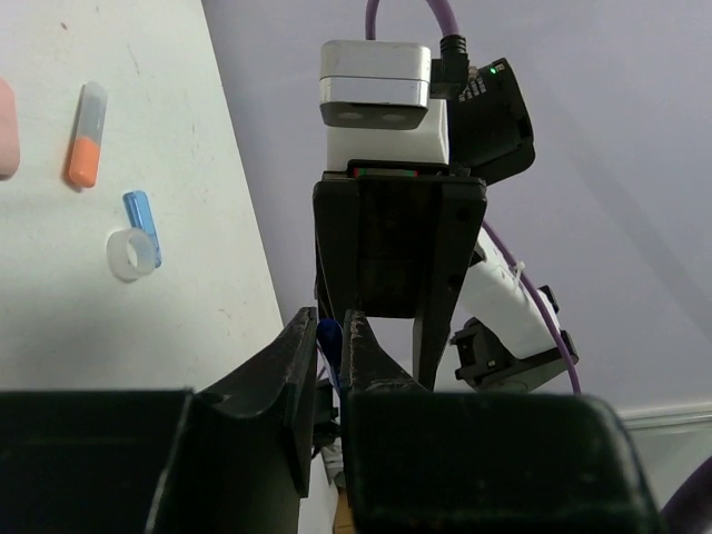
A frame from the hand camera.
[request] Can you tell me which is farther away, the point at (451, 148) or the point at (177, 138)?
[reply] the point at (177, 138)
[request] Looking at this photo, is the point at (129, 35) or the point at (127, 266) farther from where the picture was taken?
[reply] the point at (129, 35)
[request] Could you estimate how far the point at (388, 23) is from the camera in cm?
[reply] 78.5 centimeters
[request] What depth would a depth sensor at the camera report for the point at (215, 358) in cm?
[reply] 58.5 centimeters
[request] Checking: how far is the point at (512, 125) from my camera right now in cm?
[reply] 25.6 centimeters
[request] How far is the point at (129, 35) away from the point at (388, 23) in cm?
[reply] 45.8 centimeters
